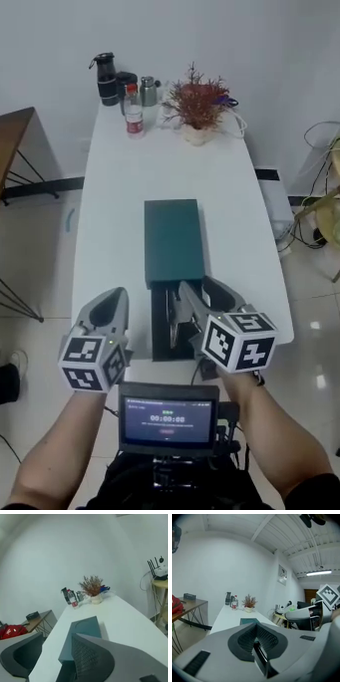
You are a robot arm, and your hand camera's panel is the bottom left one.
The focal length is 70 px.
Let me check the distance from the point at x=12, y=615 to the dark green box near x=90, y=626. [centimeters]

Estimated: 248.4 cm.

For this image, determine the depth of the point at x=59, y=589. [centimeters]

I'd estimate 133.4 cm.

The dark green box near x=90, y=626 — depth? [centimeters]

Close to 37.3 cm.

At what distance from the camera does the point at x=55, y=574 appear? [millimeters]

Roughly 1260 mm from the viewpoint.

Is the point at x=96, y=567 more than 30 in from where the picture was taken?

yep

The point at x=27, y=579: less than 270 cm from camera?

yep

